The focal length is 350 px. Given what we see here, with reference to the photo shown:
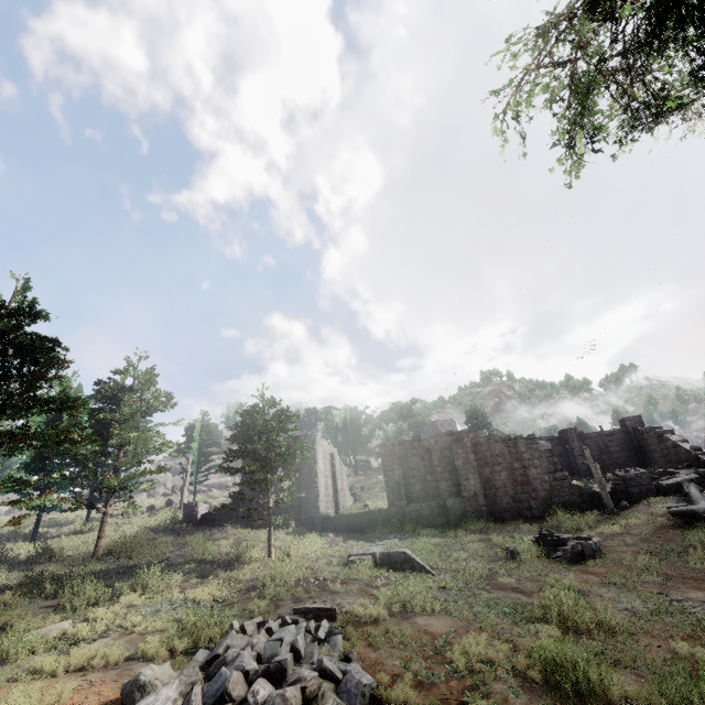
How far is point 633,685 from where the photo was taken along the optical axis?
237 inches

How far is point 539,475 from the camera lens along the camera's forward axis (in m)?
22.5

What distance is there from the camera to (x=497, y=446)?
78.1ft

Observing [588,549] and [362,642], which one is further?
[588,549]

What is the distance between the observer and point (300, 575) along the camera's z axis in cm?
1266

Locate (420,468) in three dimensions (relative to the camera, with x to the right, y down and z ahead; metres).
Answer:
(4.75, 8.15, 24.73)

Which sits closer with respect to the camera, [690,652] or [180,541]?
[690,652]

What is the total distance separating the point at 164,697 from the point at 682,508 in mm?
20867

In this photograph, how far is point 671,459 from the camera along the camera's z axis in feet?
81.4

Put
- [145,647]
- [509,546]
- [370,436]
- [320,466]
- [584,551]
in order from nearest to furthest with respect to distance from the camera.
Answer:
[145,647] → [584,551] → [509,546] → [320,466] → [370,436]

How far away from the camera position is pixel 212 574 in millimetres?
13680

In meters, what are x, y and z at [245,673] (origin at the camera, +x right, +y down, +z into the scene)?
(-1.78, 5.31, 5.83)

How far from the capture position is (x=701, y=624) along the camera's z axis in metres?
8.63

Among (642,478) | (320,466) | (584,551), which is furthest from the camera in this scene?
(320,466)

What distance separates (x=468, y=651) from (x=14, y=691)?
26.7ft

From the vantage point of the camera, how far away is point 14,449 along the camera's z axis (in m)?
11.1

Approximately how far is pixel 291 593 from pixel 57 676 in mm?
5995

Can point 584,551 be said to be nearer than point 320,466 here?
Yes

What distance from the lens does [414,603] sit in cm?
1011

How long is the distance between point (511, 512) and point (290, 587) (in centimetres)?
1632

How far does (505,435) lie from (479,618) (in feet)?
52.8

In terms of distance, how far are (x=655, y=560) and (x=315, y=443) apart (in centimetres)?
1950

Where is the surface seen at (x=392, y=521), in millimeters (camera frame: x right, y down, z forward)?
(2645, 11123, 23188)
